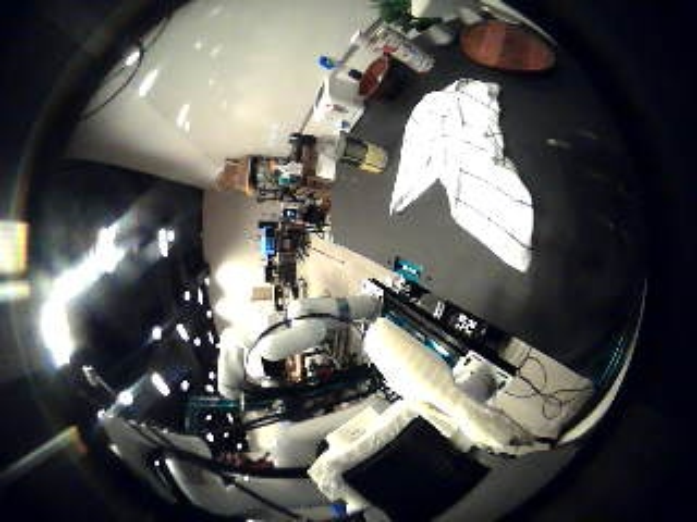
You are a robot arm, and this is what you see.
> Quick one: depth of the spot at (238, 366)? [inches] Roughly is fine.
16
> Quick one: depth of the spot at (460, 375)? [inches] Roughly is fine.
12
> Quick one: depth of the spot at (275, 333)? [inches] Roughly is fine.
17
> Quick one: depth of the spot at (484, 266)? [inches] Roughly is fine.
9
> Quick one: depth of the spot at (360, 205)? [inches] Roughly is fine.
24
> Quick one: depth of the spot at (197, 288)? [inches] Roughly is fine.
160
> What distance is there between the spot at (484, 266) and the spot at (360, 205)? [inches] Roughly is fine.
19
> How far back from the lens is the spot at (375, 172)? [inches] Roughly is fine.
21
